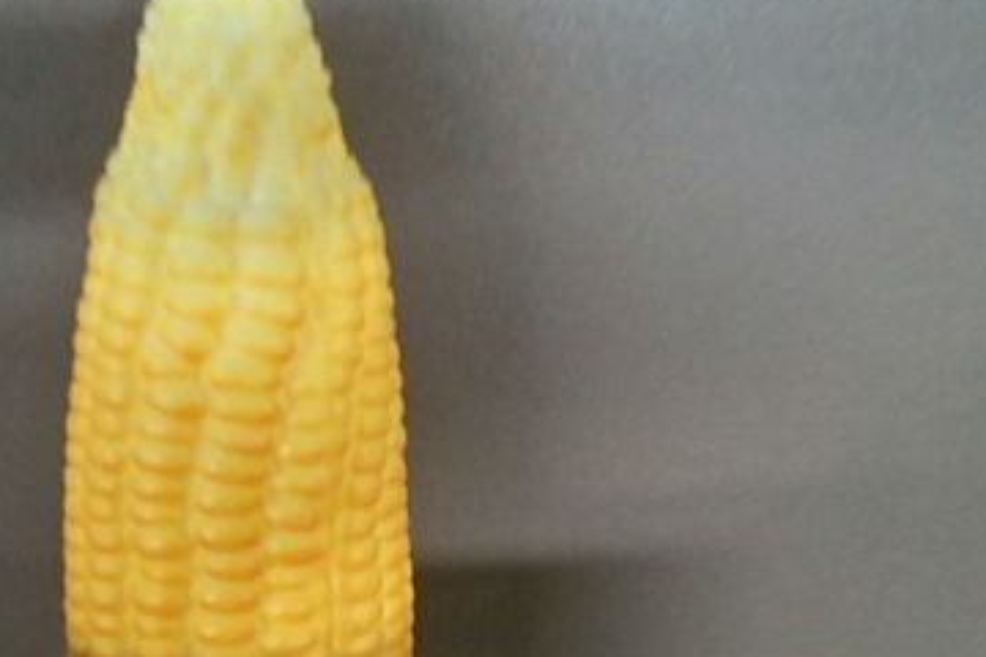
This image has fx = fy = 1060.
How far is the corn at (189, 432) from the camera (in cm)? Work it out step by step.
True span ≈ 4.2 cm
Opposite edges: (69, 432), (401, 432)
Span in pixels = 401 - 69 = 332 px
Depth = focal length × true span / span in pixels = 1060 × 4.2 / 332 = 13.4 cm
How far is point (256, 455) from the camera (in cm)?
12.5
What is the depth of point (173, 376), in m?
0.123
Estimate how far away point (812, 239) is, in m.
0.157
